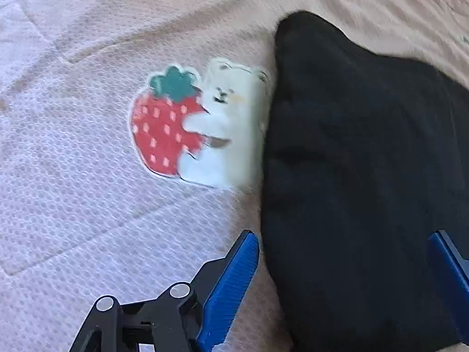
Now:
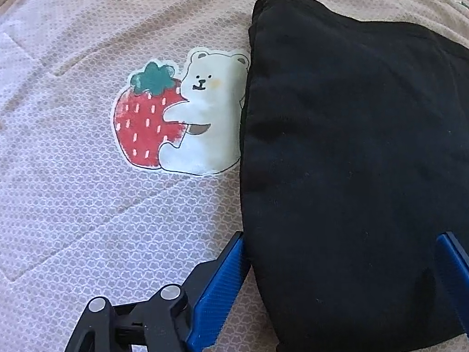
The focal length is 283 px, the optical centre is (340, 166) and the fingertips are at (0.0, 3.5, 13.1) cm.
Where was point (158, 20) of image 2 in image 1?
[181, 22]
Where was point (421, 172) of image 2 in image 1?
[419, 204]
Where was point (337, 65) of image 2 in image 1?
[352, 95]
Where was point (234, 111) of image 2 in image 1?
[254, 129]
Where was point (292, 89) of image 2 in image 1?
[312, 115]
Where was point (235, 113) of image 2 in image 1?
[255, 131]
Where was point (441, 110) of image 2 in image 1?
[440, 148]
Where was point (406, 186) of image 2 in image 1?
[407, 219]
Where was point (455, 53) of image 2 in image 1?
[455, 91]
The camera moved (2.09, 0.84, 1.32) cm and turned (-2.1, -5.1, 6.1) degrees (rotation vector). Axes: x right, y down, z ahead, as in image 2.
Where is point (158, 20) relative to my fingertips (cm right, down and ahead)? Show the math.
Match in image 1: (181, 22)
Lens distortion: too large to triangulate
Depth: about 15.0 cm
Right of the camera: about -12.9 cm
Down from the camera: about -10.4 cm
Offset = (right, down, depth) - fingertips = (-12.9, -10.4, 15.0) - (0.0, 3.5, 13.1) = (-12.9, -13.9, 1.9) cm
Between the fingers? no
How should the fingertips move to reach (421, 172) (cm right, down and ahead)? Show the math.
Match in image 1: (419, 204)
Lens distortion: small
Without the rotation = (419, 204) rotated by (2.1, 5.1, -6.1) degrees = (450, 184)
Disparity in x = 450 - 421 = 29 px
Pixels from centre = 450 - 340 = 110 px
Depth = (focal length * move right - pixels from centre * move ahead) / disparity = (283 * 2.09 - 110 * 1.32) / 29 = (591.47 - 145.2) / 29 = 446.27 / 29 = 15.4 cm
Right of the camera = (x - centre x) * depth / focal length = (421 - 340) * 15.4 / 283 = 4.4 cm
Down from the camera = (y - centre y) * depth / focal length = (172 - 166) * 15.4 / 283 = 0.3 cm
Offset = (right, down, depth) - fingertips = (4.4, 0.3, 15.4) - (0.0, 3.5, 13.1) = (4.4, -3.2, 2.3) cm
Between the fingers? no
